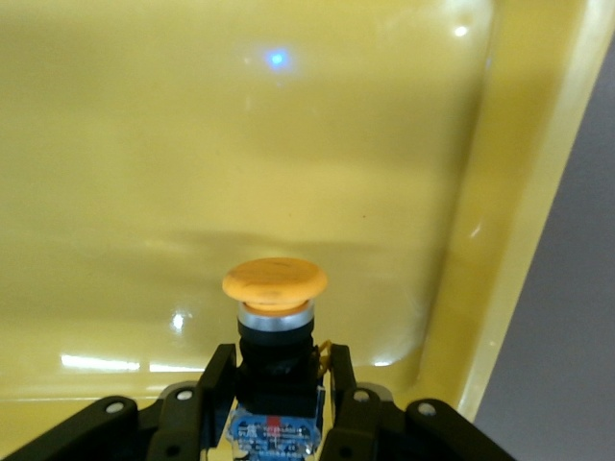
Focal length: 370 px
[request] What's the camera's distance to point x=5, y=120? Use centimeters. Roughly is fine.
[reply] I'd estimate 15 centimeters.
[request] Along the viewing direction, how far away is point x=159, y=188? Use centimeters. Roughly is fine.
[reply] About 16 centimeters from the camera.
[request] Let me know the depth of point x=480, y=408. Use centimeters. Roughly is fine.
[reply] 24 centimeters, roughly.
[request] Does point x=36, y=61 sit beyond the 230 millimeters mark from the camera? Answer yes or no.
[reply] No.
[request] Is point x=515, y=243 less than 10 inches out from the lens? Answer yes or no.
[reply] Yes.
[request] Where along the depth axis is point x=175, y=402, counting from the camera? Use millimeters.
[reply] Depth: 113 millimeters.
